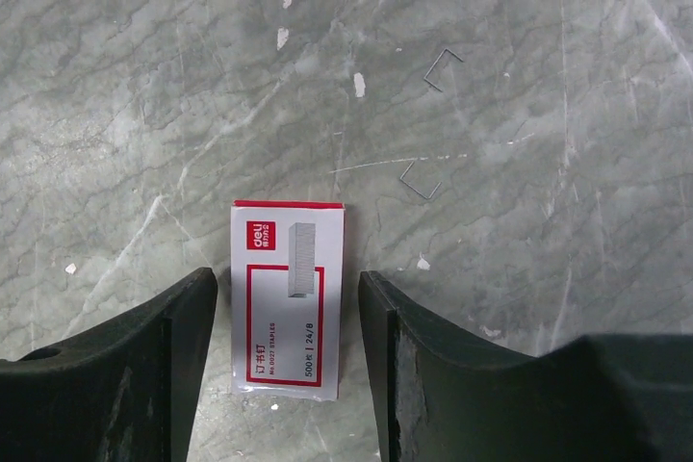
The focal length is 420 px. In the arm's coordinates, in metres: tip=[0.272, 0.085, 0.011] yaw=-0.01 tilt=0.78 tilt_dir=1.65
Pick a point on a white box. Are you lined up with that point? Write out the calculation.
White box: at (285, 233)
Spot straight below the gripper: (286, 281)
Gap right in the image ≈ 0.000 m
Gap up in the image ≈ 0.018 m
Image right, in the arm's axes = (cos(yaw), sin(yaw)) = (cos(-0.01), sin(-0.01)) = (1.000, -0.010)
Image up, in the arm's axes = (-sin(yaw), cos(yaw)) = (0.010, 1.000)
Move = gap right * image right + gap up * image up = 0.000 * (1.000, -0.010) + 0.018 * (0.010, 1.000) = (0.000, 0.018) m
Goal = tip + move = (0.272, 0.085) + (0.000, 0.018) = (0.272, 0.103) m
Length of the move = sqrt(0.000^2 + 0.018^2) = 0.018 m
Lined up (within 0.02 m)? 0.018 < 0.02, so yes
